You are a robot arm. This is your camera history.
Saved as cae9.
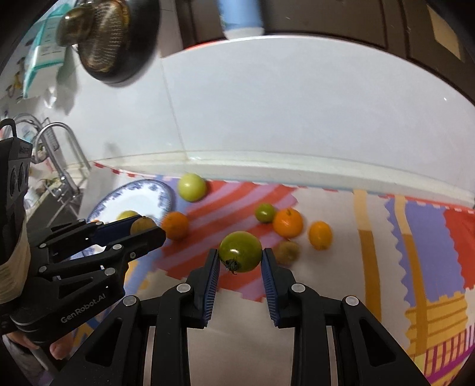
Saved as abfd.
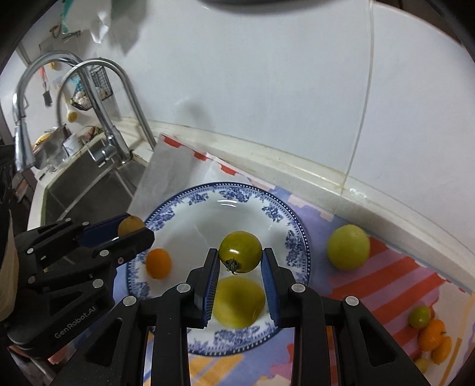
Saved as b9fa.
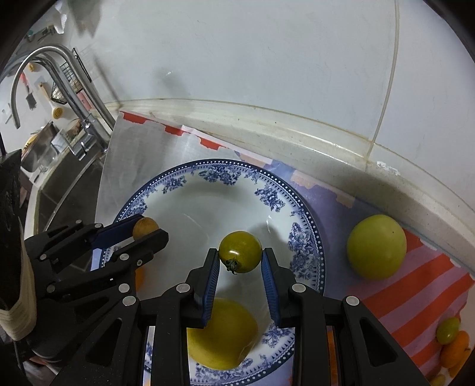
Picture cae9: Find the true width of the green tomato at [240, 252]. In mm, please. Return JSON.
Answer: {"value_mm": 28}
